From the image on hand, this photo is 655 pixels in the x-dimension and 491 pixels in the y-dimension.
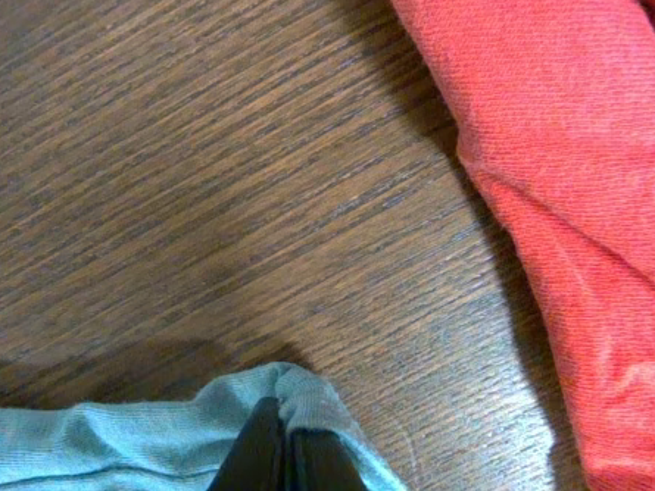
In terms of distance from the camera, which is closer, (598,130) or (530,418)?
(598,130)

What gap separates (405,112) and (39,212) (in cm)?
7.6

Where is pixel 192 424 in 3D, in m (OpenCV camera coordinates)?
(-0.027, 0.036, 0.094)

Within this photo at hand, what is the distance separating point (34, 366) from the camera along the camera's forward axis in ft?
0.311

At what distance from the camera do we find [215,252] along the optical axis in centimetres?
9.4

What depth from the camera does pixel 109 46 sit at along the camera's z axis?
90mm

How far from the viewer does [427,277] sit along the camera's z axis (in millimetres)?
96

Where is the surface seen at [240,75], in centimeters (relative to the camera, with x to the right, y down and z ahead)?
(-1.7, -3.3, 9.1)

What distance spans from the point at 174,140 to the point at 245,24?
0.086 feet

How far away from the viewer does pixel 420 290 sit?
0.315ft

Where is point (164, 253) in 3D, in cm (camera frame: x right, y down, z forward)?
(-3.3, 0.2, 9.4)

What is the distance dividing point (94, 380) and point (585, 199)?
9.8cm

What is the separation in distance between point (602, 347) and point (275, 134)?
0.070m

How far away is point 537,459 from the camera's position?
100 millimetres

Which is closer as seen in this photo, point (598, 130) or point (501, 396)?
point (598, 130)

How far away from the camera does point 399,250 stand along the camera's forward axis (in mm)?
95

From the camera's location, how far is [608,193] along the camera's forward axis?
7.9 centimetres

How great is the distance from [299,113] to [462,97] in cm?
3.0

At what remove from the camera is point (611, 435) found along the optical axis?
0.090 metres

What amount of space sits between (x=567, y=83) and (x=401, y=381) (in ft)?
0.199
